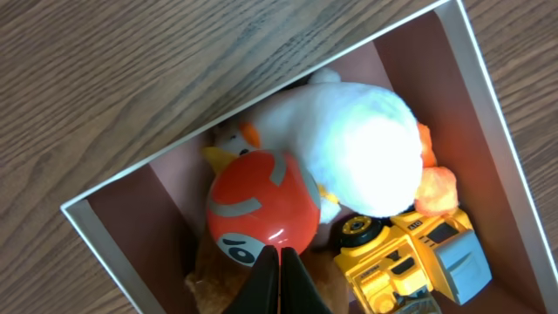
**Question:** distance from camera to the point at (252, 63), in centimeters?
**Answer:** Approx. 20.1 cm.

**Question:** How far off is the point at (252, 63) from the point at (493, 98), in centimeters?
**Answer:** Approx. 14.4 cm.

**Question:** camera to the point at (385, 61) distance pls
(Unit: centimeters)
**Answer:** Approx. 19.5 cm.

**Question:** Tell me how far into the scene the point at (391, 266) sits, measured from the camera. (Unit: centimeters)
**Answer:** Approx. 17.0 cm.

